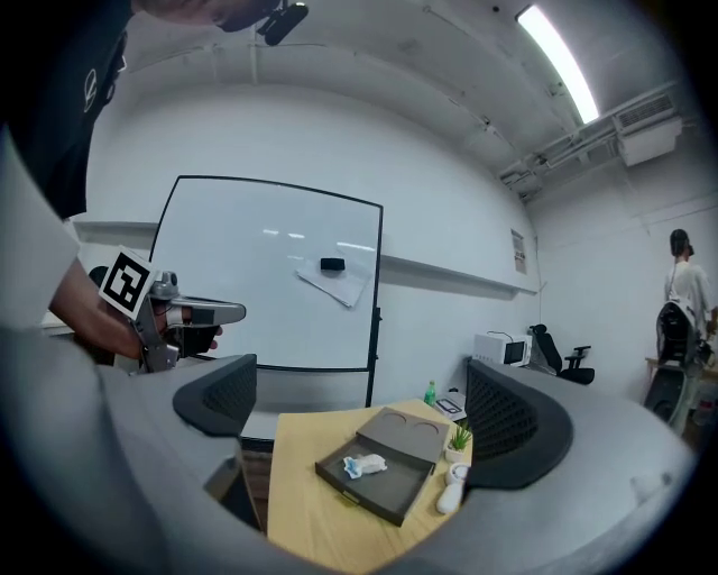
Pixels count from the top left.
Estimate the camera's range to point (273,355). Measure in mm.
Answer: approx. 691 mm
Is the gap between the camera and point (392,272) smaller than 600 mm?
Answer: no
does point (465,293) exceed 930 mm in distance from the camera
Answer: yes
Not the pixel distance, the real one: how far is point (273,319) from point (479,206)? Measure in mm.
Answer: approx. 2225 mm
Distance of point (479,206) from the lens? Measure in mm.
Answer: approx. 1589 mm
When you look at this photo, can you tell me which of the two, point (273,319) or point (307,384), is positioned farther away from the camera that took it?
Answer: point (307,384)
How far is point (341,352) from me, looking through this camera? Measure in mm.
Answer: approx. 786 mm
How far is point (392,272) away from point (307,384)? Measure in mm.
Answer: approx. 1005 mm
